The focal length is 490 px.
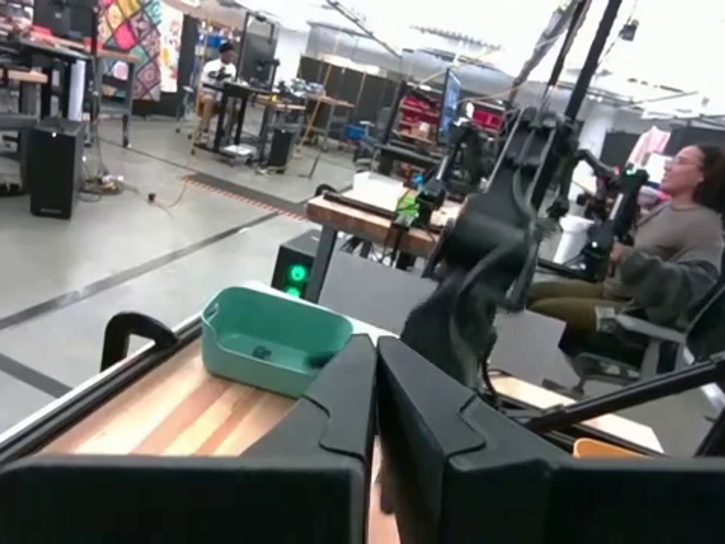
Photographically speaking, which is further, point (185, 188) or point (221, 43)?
point (221, 43)

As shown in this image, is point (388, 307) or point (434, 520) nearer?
point (434, 520)

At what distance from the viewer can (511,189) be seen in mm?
450

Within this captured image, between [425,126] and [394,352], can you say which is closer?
[394,352]

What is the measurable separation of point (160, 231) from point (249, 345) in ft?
10.215

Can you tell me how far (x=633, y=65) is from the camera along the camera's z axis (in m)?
4.661

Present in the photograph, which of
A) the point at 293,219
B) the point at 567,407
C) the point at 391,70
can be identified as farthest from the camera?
the point at 391,70

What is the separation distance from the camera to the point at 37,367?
1.819 meters

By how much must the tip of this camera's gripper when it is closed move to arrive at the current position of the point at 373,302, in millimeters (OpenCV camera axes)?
(34, 91, 1651)

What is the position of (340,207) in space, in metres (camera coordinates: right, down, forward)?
(-0.085, -0.243, 1.857)

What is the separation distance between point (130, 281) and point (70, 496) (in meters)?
2.966

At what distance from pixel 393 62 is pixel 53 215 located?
3.722m

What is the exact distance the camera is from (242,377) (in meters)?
0.642

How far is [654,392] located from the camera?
2.153 ft

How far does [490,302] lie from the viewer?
1.221ft

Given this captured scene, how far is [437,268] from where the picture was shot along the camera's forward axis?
16.11 inches

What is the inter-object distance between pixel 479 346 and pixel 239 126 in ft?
19.614

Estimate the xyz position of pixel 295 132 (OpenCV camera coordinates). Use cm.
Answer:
(-79.9, -164.9, 575.1)

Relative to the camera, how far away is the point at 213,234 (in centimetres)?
374.6

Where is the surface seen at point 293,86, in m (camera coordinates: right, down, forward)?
(-0.783, -2.094, 5.506)

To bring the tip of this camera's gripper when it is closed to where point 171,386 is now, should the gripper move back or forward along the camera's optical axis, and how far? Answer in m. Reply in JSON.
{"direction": "forward", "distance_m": 0.495}

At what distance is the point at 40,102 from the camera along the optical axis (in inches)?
142.70

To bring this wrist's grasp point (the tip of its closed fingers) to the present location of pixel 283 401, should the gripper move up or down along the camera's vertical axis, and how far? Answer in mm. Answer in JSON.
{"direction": "down", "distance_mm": 151}

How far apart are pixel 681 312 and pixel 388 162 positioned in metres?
2.045

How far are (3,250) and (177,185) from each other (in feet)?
7.298

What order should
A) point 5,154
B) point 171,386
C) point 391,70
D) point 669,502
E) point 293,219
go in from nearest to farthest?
1. point 669,502
2. point 171,386
3. point 5,154
4. point 293,219
5. point 391,70

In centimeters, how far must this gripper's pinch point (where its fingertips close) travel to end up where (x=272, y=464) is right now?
7.5
